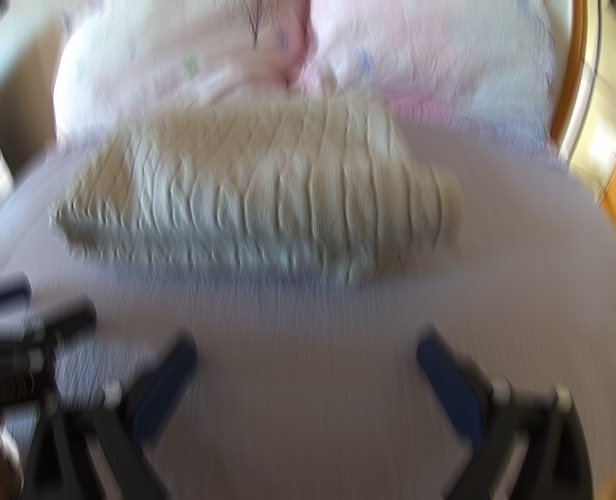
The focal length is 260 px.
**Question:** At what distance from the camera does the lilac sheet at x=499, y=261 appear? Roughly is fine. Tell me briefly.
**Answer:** 15 centimeters from the camera.

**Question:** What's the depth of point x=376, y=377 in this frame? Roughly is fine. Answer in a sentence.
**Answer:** It's 11 centimeters away.

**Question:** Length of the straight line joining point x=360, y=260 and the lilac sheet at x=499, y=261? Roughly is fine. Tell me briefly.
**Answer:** ~12 centimeters

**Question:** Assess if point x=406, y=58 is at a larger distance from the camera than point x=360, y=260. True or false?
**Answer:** true

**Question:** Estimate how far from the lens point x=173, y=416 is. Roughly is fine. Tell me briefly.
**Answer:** Estimated at 10 centimeters.

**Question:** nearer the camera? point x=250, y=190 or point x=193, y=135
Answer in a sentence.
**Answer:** Point x=250, y=190 is the nearer one.

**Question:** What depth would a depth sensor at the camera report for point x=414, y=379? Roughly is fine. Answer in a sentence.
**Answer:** Its depth is about 11 centimeters.

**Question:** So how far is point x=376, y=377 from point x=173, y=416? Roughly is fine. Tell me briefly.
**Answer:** Roughly 10 centimeters.

